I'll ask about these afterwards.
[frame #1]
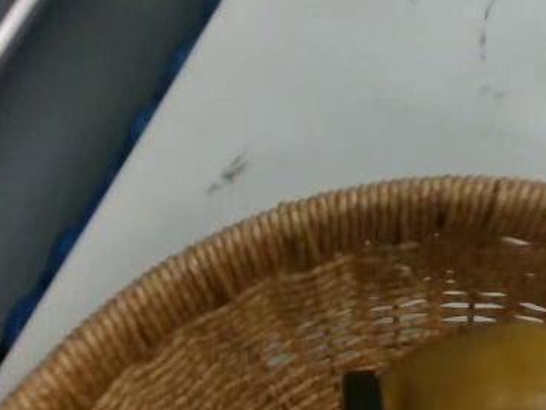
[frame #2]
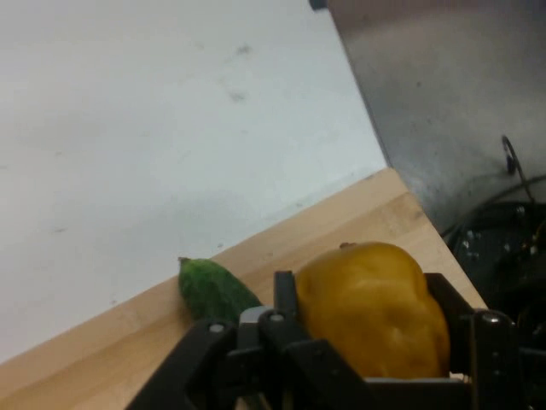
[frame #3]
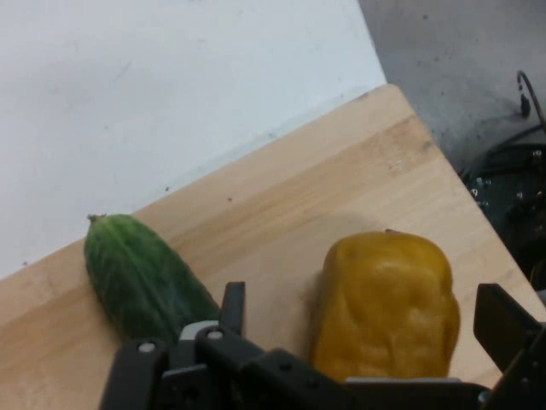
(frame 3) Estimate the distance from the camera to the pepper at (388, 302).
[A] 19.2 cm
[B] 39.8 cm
A
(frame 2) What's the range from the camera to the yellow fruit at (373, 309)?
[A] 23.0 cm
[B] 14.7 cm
B
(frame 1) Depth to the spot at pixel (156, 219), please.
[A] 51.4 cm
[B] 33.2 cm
B
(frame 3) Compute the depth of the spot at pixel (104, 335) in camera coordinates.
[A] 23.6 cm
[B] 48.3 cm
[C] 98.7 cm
A
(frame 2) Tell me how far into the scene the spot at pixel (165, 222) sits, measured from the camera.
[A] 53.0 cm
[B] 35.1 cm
B
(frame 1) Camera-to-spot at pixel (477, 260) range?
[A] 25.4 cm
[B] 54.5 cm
A
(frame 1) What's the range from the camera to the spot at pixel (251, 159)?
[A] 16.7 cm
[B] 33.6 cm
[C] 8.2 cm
B
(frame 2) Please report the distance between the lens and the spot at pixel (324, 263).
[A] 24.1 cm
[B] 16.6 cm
B
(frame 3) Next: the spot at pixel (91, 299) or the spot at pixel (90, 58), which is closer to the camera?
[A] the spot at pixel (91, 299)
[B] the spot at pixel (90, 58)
A
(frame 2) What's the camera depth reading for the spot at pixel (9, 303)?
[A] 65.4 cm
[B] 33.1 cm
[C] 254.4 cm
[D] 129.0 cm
B
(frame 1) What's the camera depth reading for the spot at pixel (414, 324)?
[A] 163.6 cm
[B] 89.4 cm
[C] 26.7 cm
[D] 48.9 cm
C
